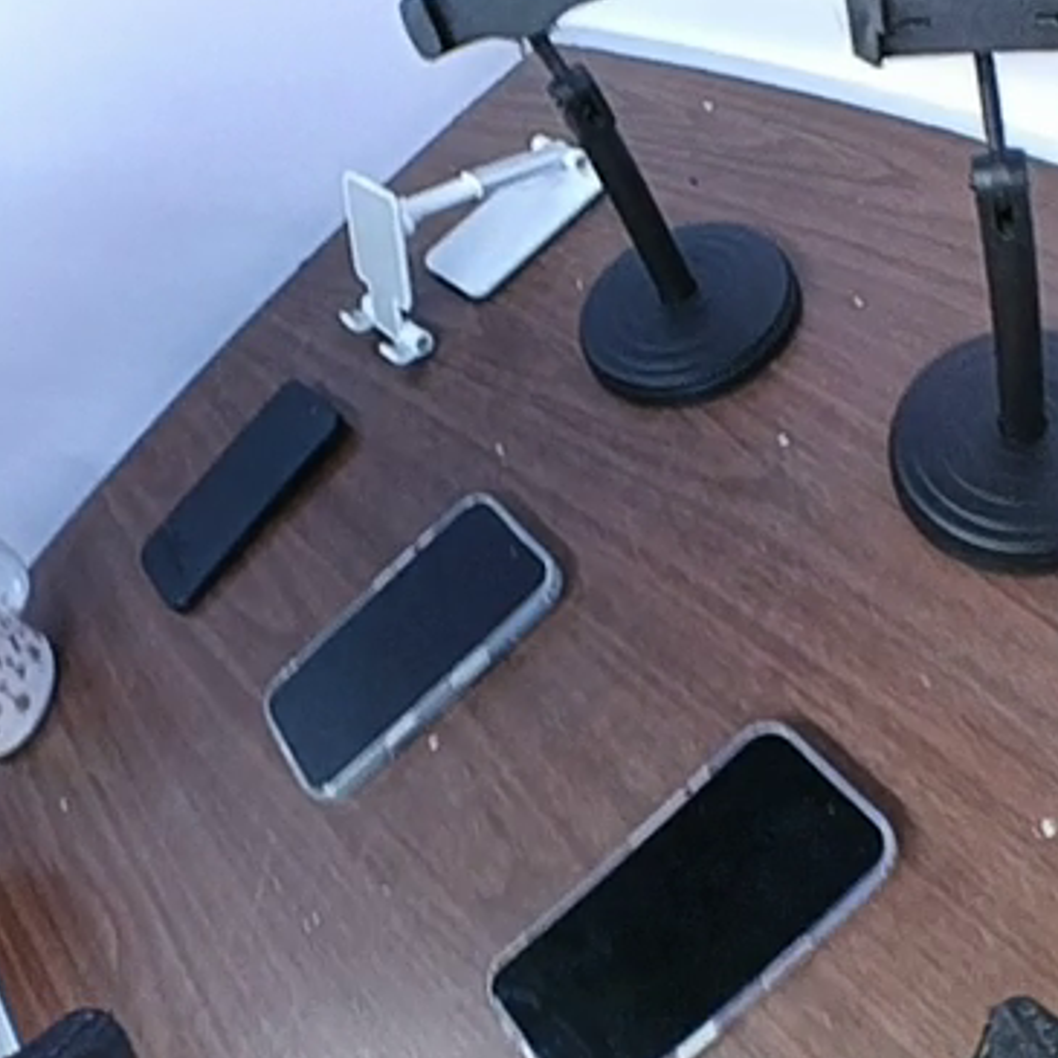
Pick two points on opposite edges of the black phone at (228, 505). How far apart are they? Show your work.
Physical size ≈ 14.7 cm
Edges: (157, 586), (324, 397)
Apparent size = sqrt((324 - 157)^2 + (586 - 397)^2) = 252 px
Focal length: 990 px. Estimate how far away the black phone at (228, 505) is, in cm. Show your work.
Distance = focal length * physical size / apparent size = 990 * 14.7 / 252 = 57.8 cm
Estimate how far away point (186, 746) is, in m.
0.483
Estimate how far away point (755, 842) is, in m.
0.329
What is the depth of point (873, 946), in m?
0.301
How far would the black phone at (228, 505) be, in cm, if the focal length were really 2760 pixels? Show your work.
Distance = focal length * physical size / apparent size = 2760 * 14.7 / 252 = 161.0 cm
